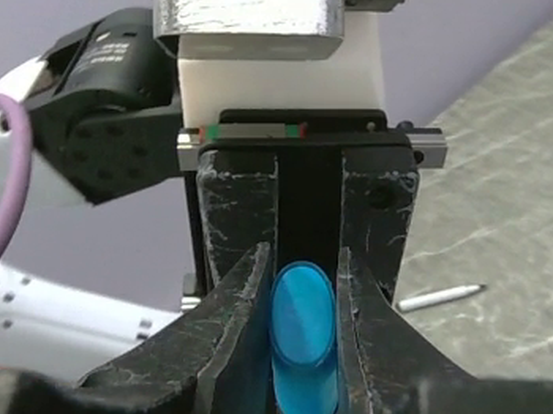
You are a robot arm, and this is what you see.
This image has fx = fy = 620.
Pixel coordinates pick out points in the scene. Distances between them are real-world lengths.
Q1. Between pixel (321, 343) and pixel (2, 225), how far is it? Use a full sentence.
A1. The distance of pixel (2, 225) from pixel (321, 343) is about 7.3 inches.

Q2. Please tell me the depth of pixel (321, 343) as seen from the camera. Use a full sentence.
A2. In camera coordinates, pixel (321, 343) has a depth of 4.9 inches.

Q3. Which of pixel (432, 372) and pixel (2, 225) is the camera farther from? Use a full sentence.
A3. When pixel (432, 372) and pixel (2, 225) are compared by camera distance, the farther is pixel (2, 225).

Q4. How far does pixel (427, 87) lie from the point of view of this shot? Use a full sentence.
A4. The z-distance from the camera to pixel (427, 87) is 29.5 inches.

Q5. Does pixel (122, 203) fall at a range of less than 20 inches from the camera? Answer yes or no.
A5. No

